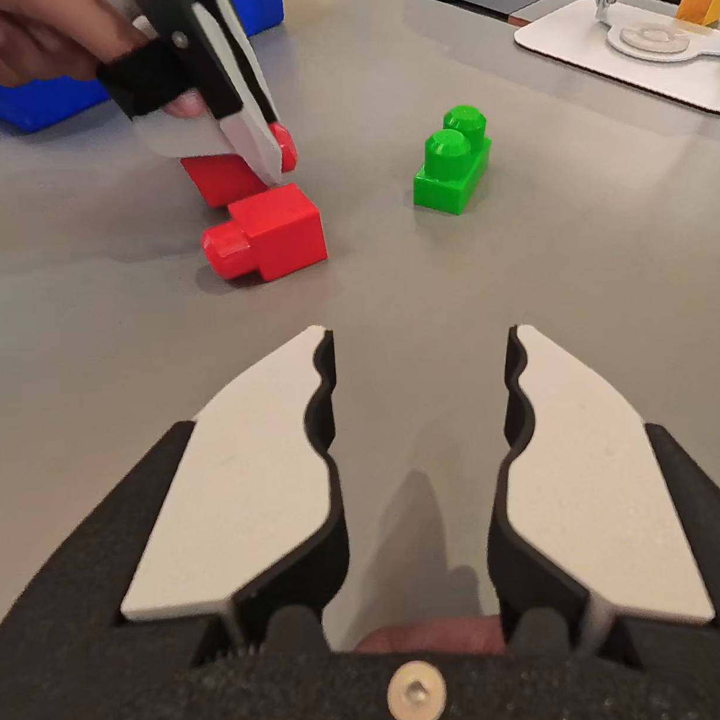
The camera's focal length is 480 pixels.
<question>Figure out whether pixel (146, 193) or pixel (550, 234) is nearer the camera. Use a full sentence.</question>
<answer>Between pixel (550, 234) and pixel (146, 193), the one that comes first in depth is pixel (550, 234).</answer>
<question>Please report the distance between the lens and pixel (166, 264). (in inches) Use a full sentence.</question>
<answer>The camera sees pixel (166, 264) at a depth of 11.1 in.</answer>
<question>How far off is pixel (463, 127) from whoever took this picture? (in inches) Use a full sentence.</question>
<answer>Looking through the camera, pixel (463, 127) is about 11.2 in away.</answer>
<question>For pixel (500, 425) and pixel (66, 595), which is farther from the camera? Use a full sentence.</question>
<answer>As for pixel (500, 425) and pixel (66, 595), the farther away is pixel (500, 425).</answer>
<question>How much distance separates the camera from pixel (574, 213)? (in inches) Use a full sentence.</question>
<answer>The depth of pixel (574, 213) is 11.2 in.</answer>
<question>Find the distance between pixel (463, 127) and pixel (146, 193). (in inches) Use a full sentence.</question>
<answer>Pixel (463, 127) and pixel (146, 193) sit about 8.0 in from each other.</answer>
